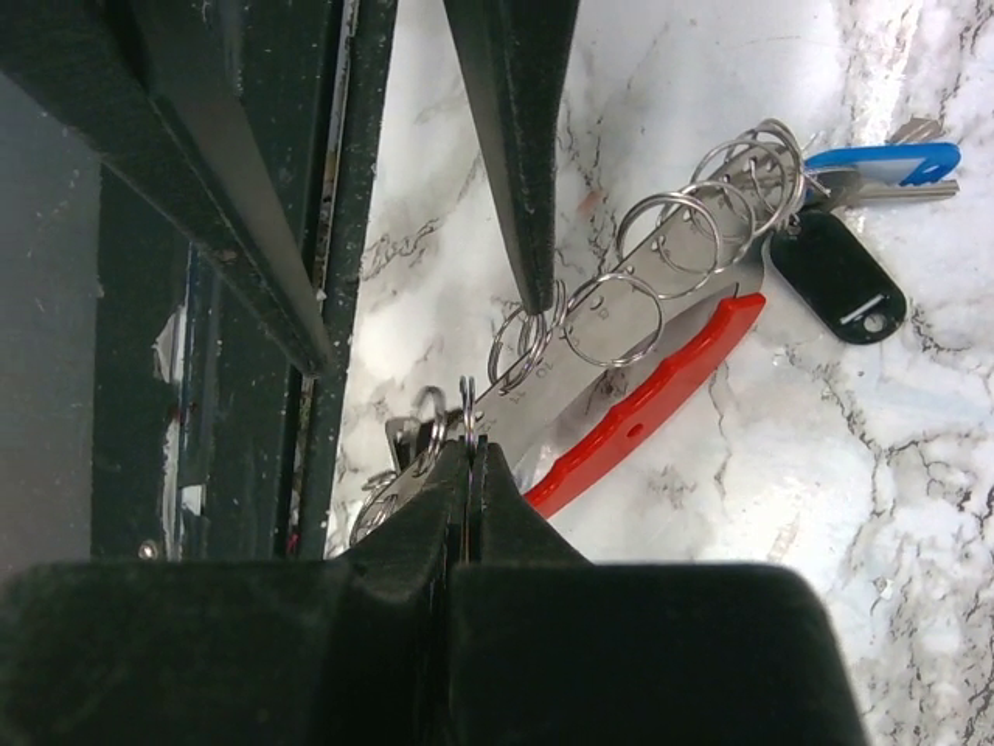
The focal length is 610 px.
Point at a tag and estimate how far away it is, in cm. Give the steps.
Position in the image: (819, 257)
Endpoints: (792, 225), (887, 336)
Apparent size = sqrt((887 - 792)^2 + (336 - 225)^2) = 146 px
Physical size ≈ 4.4 cm
Depth = focal length * physical size / apparent size = 610 * 4.4 / 146 = 18.4 cm
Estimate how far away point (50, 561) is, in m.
0.354
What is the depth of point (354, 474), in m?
0.269
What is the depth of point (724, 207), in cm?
15.6
